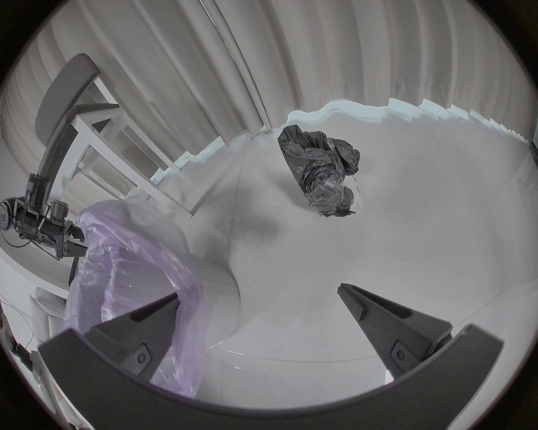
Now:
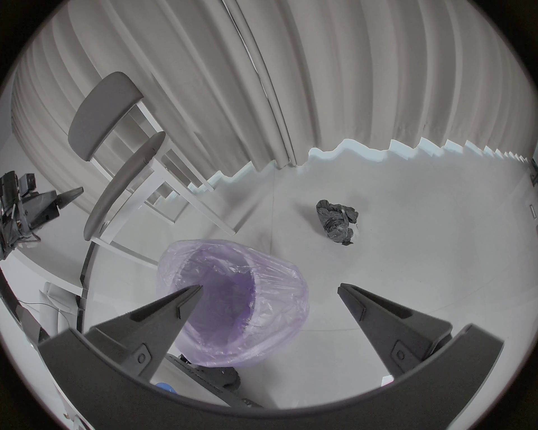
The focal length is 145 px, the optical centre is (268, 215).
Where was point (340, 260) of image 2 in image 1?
[334, 245]
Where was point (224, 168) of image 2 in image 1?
[186, 144]
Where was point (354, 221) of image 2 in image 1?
[353, 169]
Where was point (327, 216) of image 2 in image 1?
[302, 159]
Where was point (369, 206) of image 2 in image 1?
[370, 168]
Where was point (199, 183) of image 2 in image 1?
[165, 167]
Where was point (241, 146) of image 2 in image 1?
[207, 116]
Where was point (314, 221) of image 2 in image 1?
[293, 191]
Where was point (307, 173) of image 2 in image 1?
hidden
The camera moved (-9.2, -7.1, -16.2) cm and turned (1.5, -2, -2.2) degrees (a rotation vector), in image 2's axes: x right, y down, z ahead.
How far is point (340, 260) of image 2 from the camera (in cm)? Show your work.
Same point in image 1: (334, 245)
Lens distortion: too large to triangulate
Depth by eye: about 41.6 cm
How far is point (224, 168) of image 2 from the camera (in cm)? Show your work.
Same point in image 1: (186, 144)
Lens distortion: too large to triangulate
Depth by eye: about 73.9 cm
